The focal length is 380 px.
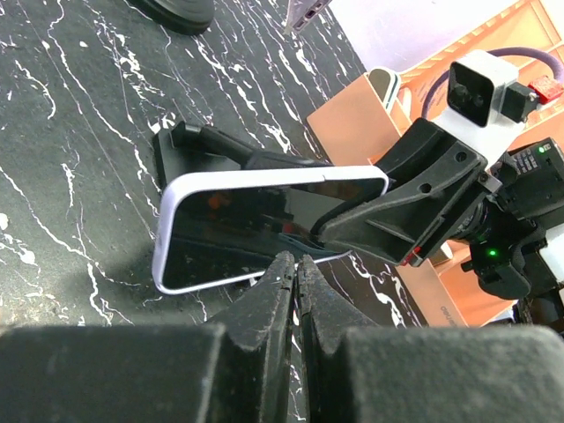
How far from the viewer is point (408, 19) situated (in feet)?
2.265

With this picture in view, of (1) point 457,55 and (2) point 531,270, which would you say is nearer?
(2) point 531,270

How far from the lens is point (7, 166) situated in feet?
0.674

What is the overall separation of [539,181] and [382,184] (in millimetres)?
141

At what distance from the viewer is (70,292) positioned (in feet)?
0.654

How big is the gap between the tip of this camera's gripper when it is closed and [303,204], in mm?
78

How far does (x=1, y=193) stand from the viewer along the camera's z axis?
197 millimetres

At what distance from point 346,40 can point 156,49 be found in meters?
0.487

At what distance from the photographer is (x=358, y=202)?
25.3cm

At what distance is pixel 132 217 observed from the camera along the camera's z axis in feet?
0.798

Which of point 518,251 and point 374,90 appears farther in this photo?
point 374,90

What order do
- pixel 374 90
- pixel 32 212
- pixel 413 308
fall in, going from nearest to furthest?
pixel 32 212 < pixel 374 90 < pixel 413 308

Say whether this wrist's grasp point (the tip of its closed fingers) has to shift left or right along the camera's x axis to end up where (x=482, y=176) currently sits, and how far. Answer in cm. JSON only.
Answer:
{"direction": "right", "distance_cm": 13.7}

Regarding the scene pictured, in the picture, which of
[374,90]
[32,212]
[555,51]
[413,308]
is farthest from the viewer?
[555,51]

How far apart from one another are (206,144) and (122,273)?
0.116 meters

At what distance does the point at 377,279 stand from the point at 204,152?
0.785 ft

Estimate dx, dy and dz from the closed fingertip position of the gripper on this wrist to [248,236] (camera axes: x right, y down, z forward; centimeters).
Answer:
(-2.4, -0.5, 6.9)

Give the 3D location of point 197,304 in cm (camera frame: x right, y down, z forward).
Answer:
(-5.4, 6.0, 24.9)

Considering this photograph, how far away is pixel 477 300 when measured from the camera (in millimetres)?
463

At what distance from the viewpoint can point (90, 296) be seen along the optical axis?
0.205 metres

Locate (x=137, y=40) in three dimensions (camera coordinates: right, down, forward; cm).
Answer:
(-11.7, -13.9, 31.5)

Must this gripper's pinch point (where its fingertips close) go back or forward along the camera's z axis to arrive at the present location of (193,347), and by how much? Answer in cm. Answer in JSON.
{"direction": "back", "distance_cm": 11.5}

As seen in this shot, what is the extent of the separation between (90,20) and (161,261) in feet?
0.684

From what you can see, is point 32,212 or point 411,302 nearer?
point 32,212

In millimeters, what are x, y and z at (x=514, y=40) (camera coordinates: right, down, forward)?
(367, -269, 581)

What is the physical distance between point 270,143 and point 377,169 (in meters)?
0.160

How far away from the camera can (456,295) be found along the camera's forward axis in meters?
0.469
